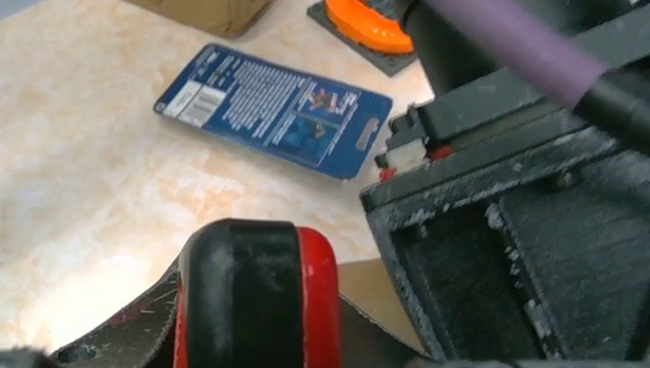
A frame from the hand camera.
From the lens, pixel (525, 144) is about 106 millimetres away.
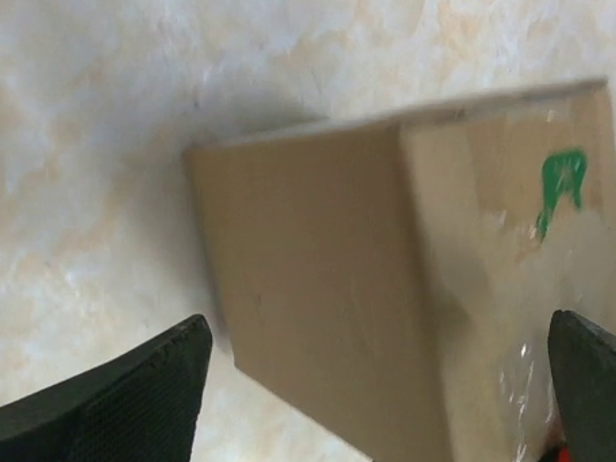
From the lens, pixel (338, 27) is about 333 millimetres away.
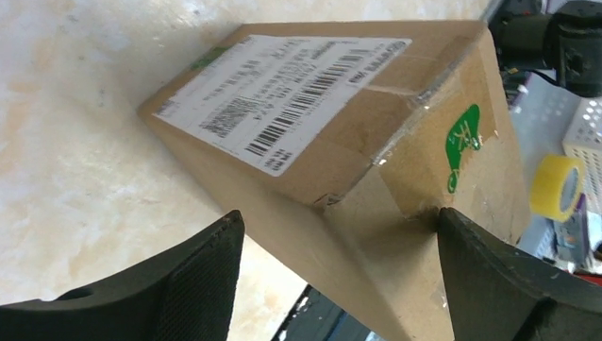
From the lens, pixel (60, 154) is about 233 millimetres away.
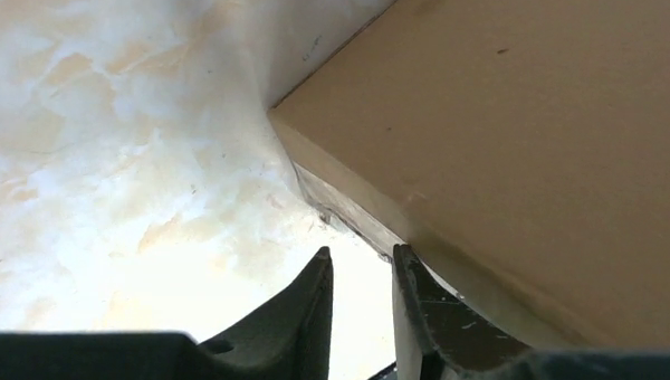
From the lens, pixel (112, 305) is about 202 millimetres away.
